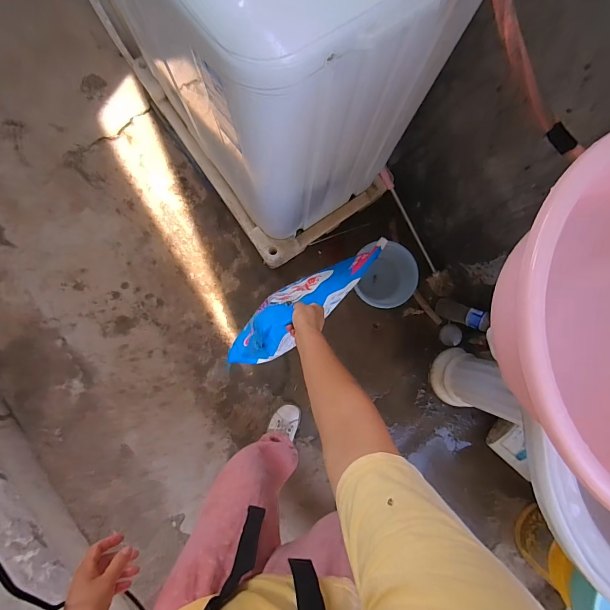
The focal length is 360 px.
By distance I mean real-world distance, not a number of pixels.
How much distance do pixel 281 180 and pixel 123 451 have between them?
97.7 cm

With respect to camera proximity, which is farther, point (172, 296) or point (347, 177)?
point (172, 296)

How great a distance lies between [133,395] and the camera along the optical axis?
1155 mm

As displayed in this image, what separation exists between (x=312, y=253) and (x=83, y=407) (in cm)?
88.8

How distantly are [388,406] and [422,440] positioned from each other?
15.8 cm

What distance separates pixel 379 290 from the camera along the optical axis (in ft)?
4.01

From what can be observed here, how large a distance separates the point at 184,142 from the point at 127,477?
109.3 cm

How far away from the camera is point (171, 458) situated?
115.4 centimetres

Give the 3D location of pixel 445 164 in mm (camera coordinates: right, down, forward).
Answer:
(363, -363, 928)

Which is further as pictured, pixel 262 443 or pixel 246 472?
pixel 262 443

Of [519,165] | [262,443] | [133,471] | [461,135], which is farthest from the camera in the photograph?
[133,471]

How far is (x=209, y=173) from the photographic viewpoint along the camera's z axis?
3.847 feet

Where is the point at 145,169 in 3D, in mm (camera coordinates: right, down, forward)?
(-546, -466, 1229)

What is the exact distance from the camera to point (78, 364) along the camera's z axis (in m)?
1.16

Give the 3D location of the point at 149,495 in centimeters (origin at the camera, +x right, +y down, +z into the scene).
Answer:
(-48.8, 59.9, 112.8)

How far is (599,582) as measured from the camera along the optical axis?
1.529ft

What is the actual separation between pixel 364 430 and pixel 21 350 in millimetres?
1247

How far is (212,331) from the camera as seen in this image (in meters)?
1.20

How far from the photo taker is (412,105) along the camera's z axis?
75.8cm

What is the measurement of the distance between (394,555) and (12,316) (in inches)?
53.47

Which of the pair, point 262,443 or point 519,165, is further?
point 262,443

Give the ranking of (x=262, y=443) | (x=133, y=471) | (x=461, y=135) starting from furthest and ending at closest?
(x=133, y=471)
(x=262, y=443)
(x=461, y=135)

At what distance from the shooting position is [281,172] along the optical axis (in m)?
0.70
